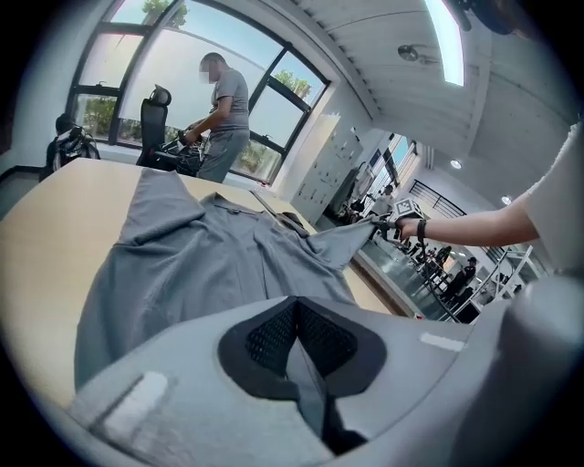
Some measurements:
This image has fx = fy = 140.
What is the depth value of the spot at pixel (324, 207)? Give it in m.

2.51 m.

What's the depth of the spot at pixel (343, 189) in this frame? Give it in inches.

110 in.

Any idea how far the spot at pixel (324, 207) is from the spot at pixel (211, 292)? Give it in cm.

249 cm.

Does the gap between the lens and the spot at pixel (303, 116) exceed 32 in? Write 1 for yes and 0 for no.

1

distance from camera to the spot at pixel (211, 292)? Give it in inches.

7 in.

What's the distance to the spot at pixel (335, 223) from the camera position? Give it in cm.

296 cm.

